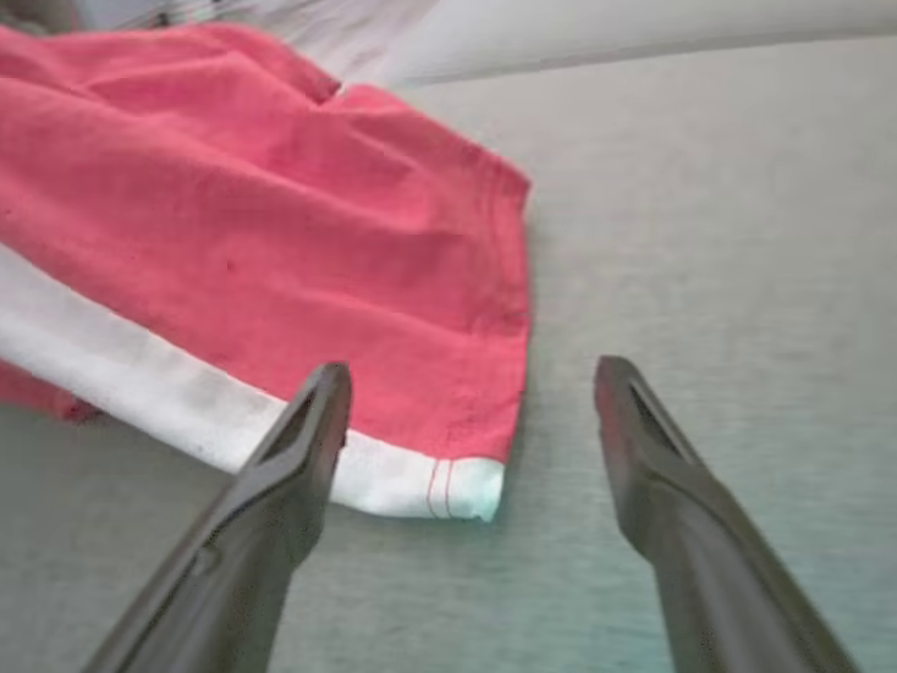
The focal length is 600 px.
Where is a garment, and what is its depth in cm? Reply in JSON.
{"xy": [100, 220], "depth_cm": 18.4}
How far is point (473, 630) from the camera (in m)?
0.139
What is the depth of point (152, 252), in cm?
18.4
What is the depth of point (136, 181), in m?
0.184
